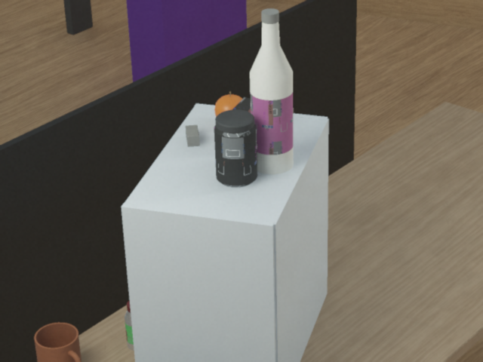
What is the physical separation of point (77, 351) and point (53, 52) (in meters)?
3.241

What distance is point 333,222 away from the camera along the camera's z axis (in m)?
2.857

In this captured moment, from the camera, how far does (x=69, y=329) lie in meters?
2.376

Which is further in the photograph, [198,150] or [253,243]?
[198,150]

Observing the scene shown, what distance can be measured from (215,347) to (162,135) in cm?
90.6

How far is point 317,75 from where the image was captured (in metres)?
3.448

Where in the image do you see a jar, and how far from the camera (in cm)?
[235, 148], 212.5 cm

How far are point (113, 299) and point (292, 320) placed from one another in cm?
88.0

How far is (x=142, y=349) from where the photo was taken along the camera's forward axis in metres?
2.271

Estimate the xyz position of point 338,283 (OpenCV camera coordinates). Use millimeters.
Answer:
(211, 224, 2636)

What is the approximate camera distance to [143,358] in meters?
2.281

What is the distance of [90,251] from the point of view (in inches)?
115.57

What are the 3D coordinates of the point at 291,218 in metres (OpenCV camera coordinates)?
(0.090, 0.067, 2.175)

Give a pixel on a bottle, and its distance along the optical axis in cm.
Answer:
(272, 100), 213.6 cm

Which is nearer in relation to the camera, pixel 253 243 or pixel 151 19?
pixel 253 243

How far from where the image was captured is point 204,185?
2.180 meters

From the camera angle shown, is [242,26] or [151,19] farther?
[242,26]

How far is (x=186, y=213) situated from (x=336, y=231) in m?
0.795

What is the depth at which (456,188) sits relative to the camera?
298.3 centimetres
